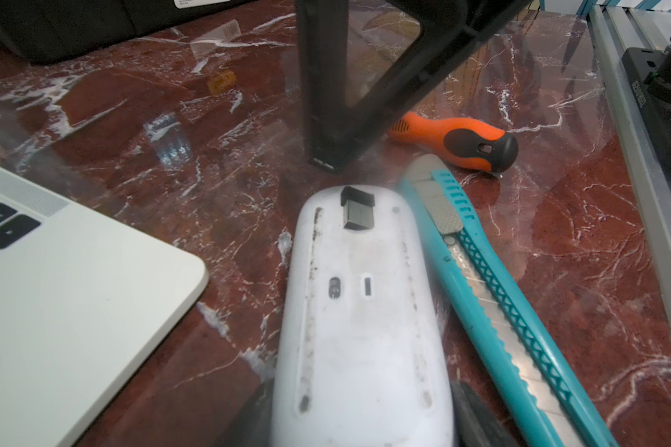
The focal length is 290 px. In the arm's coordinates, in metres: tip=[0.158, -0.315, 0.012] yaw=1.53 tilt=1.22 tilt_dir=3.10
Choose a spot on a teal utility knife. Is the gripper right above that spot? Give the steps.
Teal utility knife: pixel (507, 330)
Going straight down, the gripper lands at: (362, 392)
Offset right in the image ~ 0.056 m
Offset up in the image ~ 0.020 m
Image right, in the arm's axes = (cos(yaw), sin(yaw)) = (cos(1.53), sin(1.53)) = (0.041, 0.999)
Image up, in the arm's axes = (-sin(yaw), cos(yaw)) = (-0.999, 0.041)
Move = offset right * image right + offset up * image up = 0.056 * (0.041, 0.999) + 0.020 * (-0.999, 0.041) = (-0.018, 0.057) m
Target = tip + move = (0.158, -0.315) + (-0.018, 0.057) = (0.140, -0.258) m
Distance to move = sqrt((-0.018)**2 + 0.057**2) = 0.060 m
Lined up (within 0.02 m)? 0.060 >= 0.02, so no
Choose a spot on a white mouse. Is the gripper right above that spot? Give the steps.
White mouse: pixel (360, 353)
Going straight down, the gripper lands at: (362, 392)
Offset right in the image ~ 0.000 m
Offset up in the image ~ 0.005 m
Image right, in the arm's axes = (cos(yaw), sin(yaw)) = (cos(1.53), sin(1.53)) = (0.041, 0.999)
Image up, in the arm's axes = (-sin(yaw), cos(yaw)) = (-0.999, 0.041)
Move = offset right * image right + offset up * image up = 0.000 * (0.041, 0.999) + 0.005 * (-0.999, 0.041) = (-0.005, 0.000) m
Target = tip + move = (0.158, -0.315) + (-0.005, 0.000) = (0.153, -0.315) m
Distance to move = sqrt((-0.005)**2 + 0.000**2) = 0.005 m
Lined up (within 0.02 m)? 0.005 < 0.02, so yes
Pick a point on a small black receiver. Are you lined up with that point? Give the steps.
Small black receiver: pixel (359, 209)
Going straight down, the gripper lands at: (362, 392)
Offset right in the image ~ -0.001 m
Offset up in the image ~ 0.060 m
Image right, in the arm's axes = (cos(yaw), sin(yaw)) = (cos(1.53), sin(1.53)) = (0.041, 0.999)
Image up, in the arm's axes = (-sin(yaw), cos(yaw)) = (-0.999, 0.041)
Move = offset right * image right + offset up * image up = -0.001 * (0.041, 0.999) + 0.060 * (-0.999, 0.041) = (-0.060, 0.001) m
Target = tip + move = (0.158, -0.315) + (-0.060, 0.001) = (0.098, -0.314) m
Distance to move = sqrt((-0.060)**2 + 0.001**2) = 0.060 m
Lined up (within 0.02 m)? 0.060 >= 0.02, so no
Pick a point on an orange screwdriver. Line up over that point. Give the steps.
Orange screwdriver: pixel (462, 140)
Going straight down, the gripper lands at: (362, 392)
Offset right in the image ~ 0.060 m
Offset up in the image ~ 0.125 m
Image right, in the arm's axes = (cos(yaw), sin(yaw)) = (cos(1.53), sin(1.53)) = (0.041, 0.999)
Image up, in the arm's axes = (-sin(yaw), cos(yaw)) = (-0.999, 0.041)
Move = offset right * image right + offset up * image up = 0.060 * (0.041, 0.999) + 0.125 * (-0.999, 0.041) = (-0.122, 0.065) m
Target = tip + move = (0.158, -0.315) + (-0.122, 0.065) = (0.036, -0.250) m
Distance to move = sqrt((-0.122)**2 + 0.065**2) = 0.138 m
Lined up before moving (within 0.02 m)? 0.138 >= 0.02, so no
